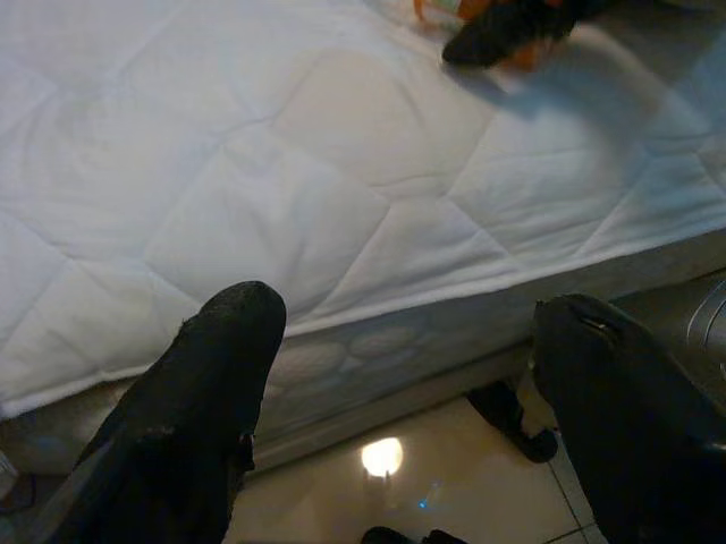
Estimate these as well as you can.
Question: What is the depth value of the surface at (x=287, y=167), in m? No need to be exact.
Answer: The surface at (x=287, y=167) has a depth from the camera of 0.27 m.

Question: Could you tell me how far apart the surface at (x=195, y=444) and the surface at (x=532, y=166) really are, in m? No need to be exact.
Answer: The distance separating the surface at (x=195, y=444) and the surface at (x=532, y=166) is roughly 0.26 m.

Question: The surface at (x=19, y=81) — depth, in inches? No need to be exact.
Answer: Seen from the camera, the surface at (x=19, y=81) lies at a depth of 11 in.

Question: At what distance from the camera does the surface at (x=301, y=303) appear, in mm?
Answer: In this image, the depth of the surface at (x=301, y=303) is roughly 270 mm.

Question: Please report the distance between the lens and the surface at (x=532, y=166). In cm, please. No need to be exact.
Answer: Looking through the camera, the surface at (x=532, y=166) is about 28 cm away.

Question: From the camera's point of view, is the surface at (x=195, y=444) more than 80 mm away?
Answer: nope

